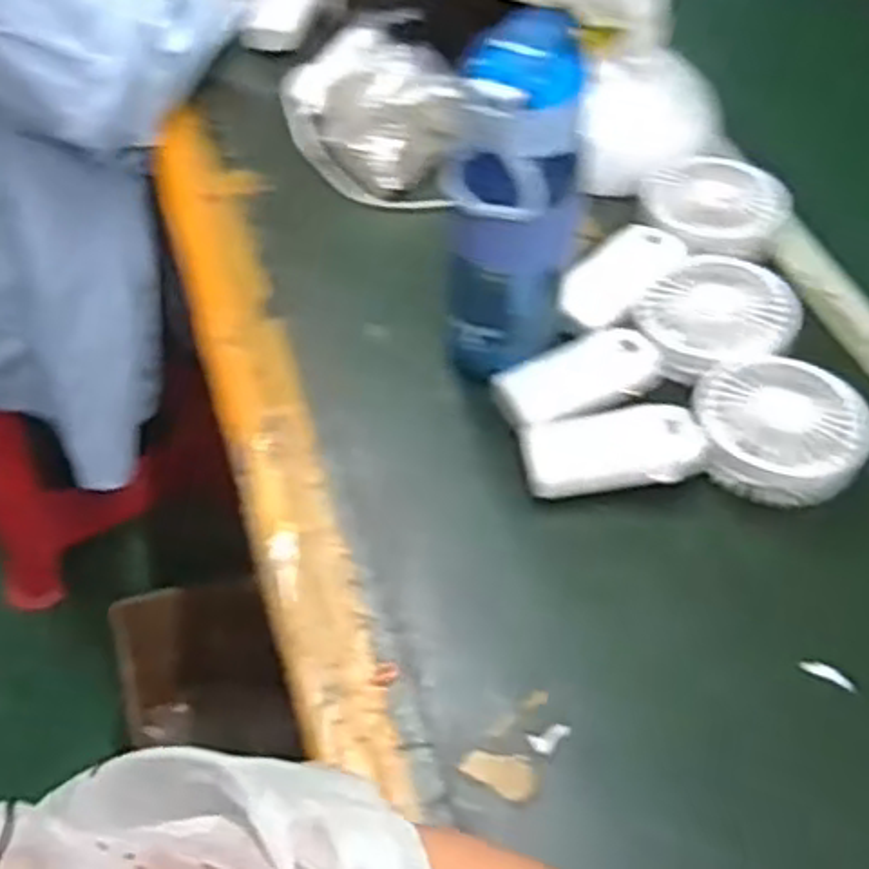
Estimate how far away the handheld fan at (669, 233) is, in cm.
70.7
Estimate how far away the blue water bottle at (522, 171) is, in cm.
60.1
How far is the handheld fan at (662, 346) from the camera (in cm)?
64.5
